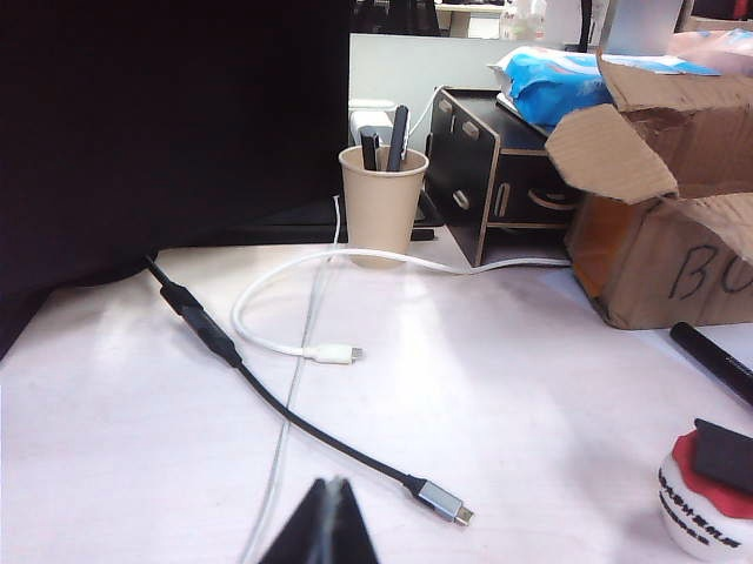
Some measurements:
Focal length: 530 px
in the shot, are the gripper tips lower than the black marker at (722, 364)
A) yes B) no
A

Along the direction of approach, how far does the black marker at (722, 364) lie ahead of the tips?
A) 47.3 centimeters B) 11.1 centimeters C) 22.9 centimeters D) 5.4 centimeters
C

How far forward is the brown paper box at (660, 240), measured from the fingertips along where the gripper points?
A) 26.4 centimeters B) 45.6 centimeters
A

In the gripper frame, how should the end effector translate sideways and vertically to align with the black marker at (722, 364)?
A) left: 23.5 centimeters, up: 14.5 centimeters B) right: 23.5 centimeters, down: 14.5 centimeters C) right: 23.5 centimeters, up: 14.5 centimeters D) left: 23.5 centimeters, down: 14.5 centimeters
B

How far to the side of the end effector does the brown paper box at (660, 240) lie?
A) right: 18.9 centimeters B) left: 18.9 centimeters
A

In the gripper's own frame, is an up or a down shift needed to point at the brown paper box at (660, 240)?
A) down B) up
A

